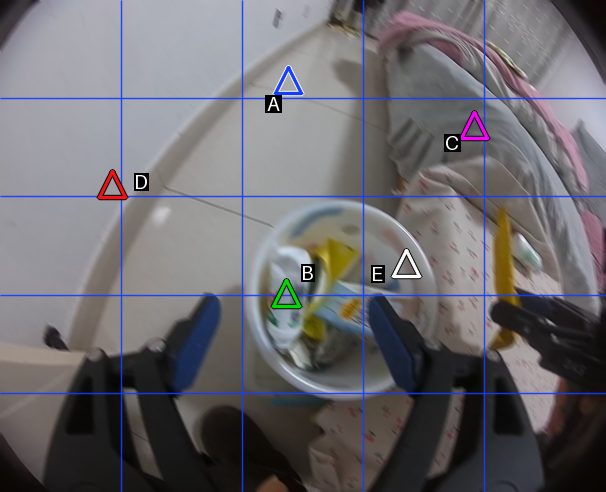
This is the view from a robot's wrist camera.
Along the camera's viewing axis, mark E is 232 mm out.
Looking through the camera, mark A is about 861 mm away.
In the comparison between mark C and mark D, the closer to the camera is mark C.
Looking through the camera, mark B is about 217 mm away.
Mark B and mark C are 387 mm apart.
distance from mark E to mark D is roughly 500 mm
